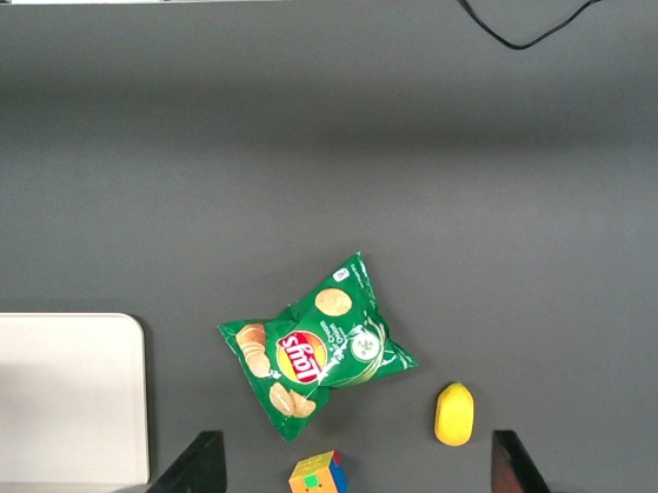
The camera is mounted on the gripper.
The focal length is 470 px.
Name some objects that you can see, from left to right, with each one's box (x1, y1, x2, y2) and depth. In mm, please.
- green snack bag: [219, 252, 418, 441], 557 mm
- yellow block: [434, 382, 474, 446], 578 mm

